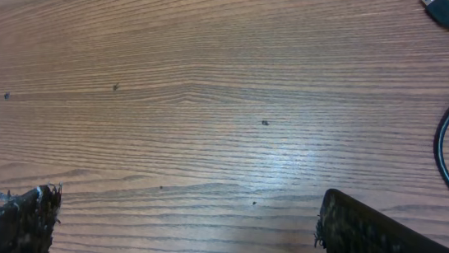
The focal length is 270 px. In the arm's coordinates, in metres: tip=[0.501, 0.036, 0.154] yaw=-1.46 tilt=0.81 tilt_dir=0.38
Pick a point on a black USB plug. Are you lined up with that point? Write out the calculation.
Black USB plug: at (440, 6)
Where the gripper would land, going straight down: (242, 201)
Offset right in the picture ≈ 0.187 m
Offset up in the picture ≈ 0.165 m
Picture right, in the arm's axes = (cos(yaw), sin(yaw)) = (cos(-1.46), sin(-1.46)) = (0.111, -0.994)
Picture up, in the arm's axes = (-sin(yaw), cos(yaw)) = (0.994, 0.111)
Move = offset right × picture right + offset up × picture up = 0.187 × (0.111, -0.994) + 0.165 × (0.994, 0.111) = (0.185, -0.168) m
Target = tip + move = (0.501, 0.036) + (0.185, -0.168) = (0.686, -0.132) m
Distance to move = √(0.185² + (-0.168)²) = 0.250 m
Lined up (within 0.02 m)? 0.250 ≥ 0.02, so no
